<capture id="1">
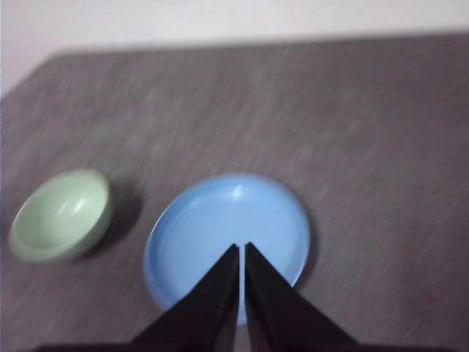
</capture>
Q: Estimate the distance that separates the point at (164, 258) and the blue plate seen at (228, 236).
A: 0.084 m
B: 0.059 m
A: A
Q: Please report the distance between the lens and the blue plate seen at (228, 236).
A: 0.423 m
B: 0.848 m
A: A
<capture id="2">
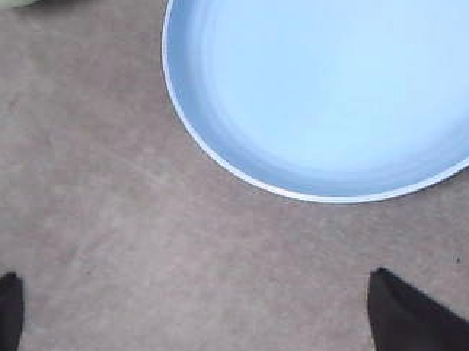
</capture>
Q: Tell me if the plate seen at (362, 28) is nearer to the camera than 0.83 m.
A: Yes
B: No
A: A
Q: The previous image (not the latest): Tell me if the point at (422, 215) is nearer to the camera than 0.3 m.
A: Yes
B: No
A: B
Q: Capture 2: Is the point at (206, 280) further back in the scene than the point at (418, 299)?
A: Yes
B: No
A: A
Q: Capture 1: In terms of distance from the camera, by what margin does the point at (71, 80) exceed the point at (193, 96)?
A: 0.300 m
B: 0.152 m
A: B
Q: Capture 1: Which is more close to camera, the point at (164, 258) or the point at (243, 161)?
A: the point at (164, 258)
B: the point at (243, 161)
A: A
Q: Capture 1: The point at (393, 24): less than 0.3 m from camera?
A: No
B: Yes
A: A
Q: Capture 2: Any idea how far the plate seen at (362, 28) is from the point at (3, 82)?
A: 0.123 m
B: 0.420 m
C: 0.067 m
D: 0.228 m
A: D
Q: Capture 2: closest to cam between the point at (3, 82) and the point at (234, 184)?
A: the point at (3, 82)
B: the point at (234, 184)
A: B
